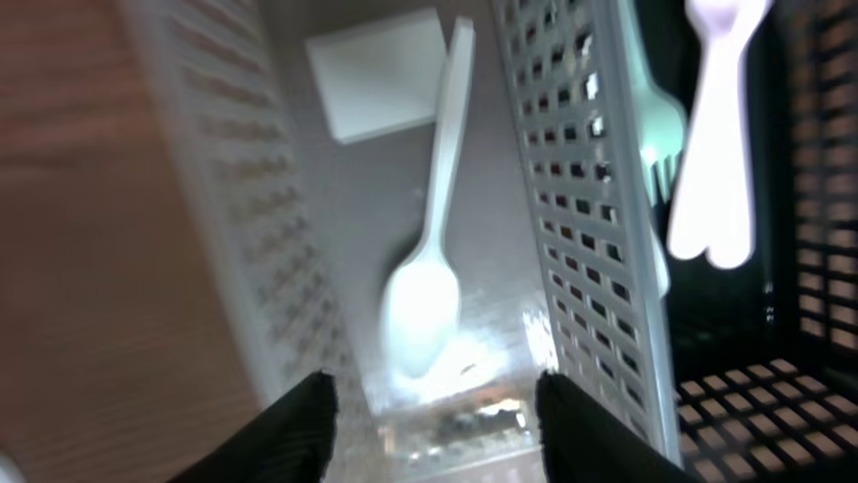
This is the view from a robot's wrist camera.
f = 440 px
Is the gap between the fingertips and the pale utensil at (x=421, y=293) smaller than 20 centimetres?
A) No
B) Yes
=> B)
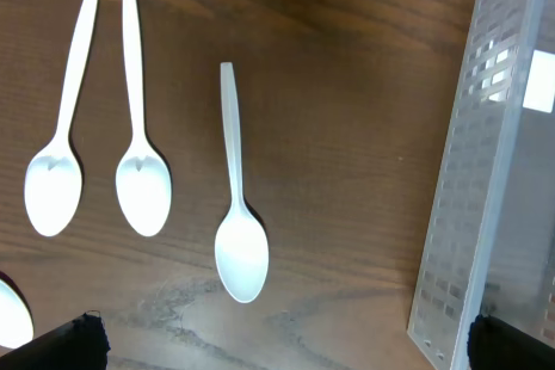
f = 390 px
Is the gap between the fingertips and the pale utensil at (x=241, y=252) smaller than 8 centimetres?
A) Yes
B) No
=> B)
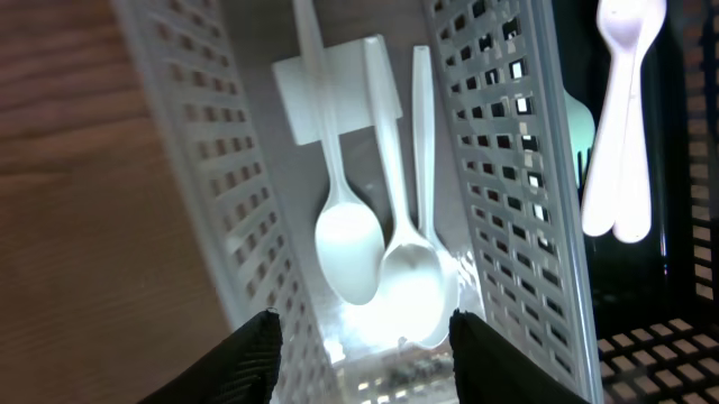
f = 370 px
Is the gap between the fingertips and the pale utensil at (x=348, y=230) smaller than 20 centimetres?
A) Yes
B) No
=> A)
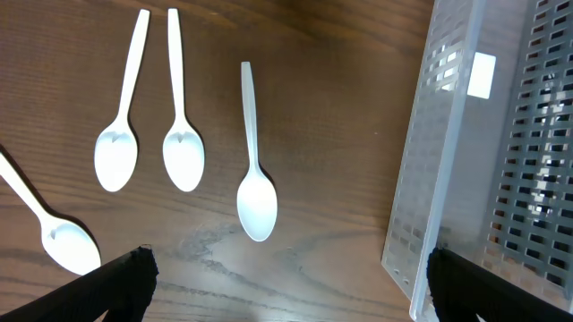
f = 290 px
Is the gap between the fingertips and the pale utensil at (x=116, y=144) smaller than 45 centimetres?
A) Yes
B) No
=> A)
